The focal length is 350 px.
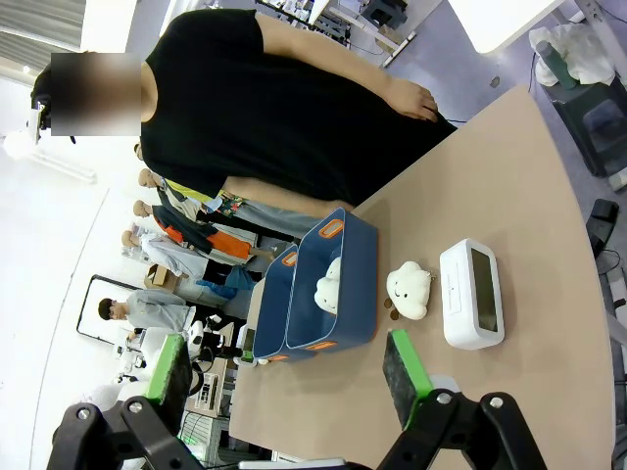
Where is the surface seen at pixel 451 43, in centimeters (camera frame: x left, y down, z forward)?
(-105.6, -153.2, 230.6)

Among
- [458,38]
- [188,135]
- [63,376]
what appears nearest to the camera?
[188,135]

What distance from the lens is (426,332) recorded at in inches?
20.86

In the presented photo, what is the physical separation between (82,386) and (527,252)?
16.987 ft

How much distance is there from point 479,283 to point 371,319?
0.27 m

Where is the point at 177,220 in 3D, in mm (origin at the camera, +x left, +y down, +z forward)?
(1325, -208, 3283)

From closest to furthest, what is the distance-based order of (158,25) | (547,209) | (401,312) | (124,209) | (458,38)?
(547,209) < (401,312) < (458,38) < (158,25) < (124,209)

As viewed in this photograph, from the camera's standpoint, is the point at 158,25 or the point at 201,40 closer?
the point at 201,40

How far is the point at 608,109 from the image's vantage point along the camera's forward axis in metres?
0.73

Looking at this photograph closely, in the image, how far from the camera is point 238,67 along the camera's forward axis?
0.66 meters

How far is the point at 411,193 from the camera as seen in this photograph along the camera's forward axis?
68.7 cm

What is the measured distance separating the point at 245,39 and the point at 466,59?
2.05m

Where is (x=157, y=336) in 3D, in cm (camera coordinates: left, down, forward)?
(46.8, 28.1, 96.6)

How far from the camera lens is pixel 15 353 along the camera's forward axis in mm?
3289

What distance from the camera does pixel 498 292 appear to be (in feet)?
1.41

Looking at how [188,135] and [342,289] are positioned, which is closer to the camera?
[342,289]

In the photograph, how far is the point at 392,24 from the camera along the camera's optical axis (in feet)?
9.79

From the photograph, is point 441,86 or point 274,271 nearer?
point 274,271

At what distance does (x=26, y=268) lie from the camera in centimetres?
387.4

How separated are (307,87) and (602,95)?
0.83 m

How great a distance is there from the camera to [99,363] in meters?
4.13

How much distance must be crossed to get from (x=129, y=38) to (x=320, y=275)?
3597 millimetres

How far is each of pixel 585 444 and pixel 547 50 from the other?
3.144 ft
